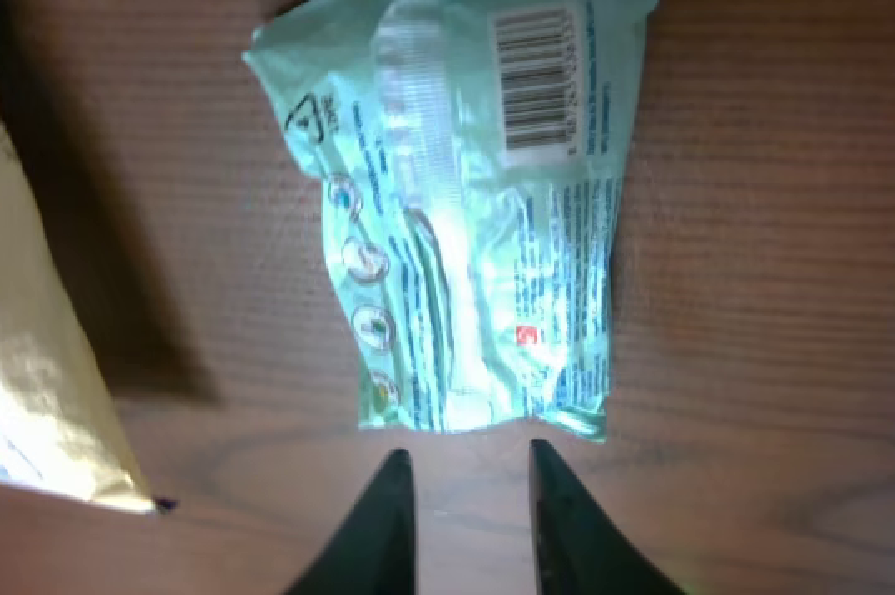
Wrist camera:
Operator: How far the fingers are from the barcode in meters? A rough figure will do. Leave out the unit.
Robot: 0.08
Operator: The green packet closer than 0.1 m to the fingertips? Answer yes or no.
Robot: Yes.
